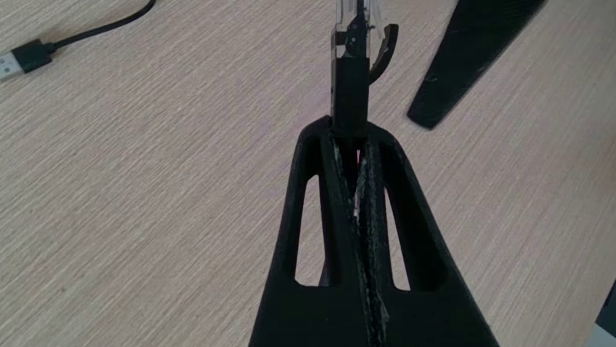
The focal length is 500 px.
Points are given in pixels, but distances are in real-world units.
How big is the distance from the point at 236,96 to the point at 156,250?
103mm

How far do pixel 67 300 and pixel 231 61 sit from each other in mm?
164

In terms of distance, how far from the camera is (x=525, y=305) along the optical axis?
330 mm

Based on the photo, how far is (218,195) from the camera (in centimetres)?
28.1

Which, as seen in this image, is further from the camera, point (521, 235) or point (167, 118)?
point (521, 235)

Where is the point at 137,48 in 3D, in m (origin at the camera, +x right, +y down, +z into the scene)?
(-0.101, -0.074, 0.289)

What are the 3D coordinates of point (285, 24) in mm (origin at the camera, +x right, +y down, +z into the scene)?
(-15, -100, 326)

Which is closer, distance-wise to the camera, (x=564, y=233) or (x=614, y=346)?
(x=564, y=233)

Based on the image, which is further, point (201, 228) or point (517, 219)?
point (517, 219)

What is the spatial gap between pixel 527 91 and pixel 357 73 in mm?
311

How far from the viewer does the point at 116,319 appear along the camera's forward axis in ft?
0.815

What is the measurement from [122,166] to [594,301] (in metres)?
0.326

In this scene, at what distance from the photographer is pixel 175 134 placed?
283 mm

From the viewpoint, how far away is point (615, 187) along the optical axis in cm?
38.2

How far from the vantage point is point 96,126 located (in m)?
0.270

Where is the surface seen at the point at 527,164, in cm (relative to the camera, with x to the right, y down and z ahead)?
(16.0, -0.7, 36.1)

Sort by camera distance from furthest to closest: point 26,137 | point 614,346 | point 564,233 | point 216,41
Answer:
point 614,346 → point 564,233 → point 216,41 → point 26,137

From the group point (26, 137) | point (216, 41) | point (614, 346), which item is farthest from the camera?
point (614, 346)

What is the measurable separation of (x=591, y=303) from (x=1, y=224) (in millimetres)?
372

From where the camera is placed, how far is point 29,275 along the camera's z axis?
0.241 m

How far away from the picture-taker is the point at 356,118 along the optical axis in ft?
0.383

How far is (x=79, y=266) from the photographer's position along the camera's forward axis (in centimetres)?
24.9

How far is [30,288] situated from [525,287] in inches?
11.72
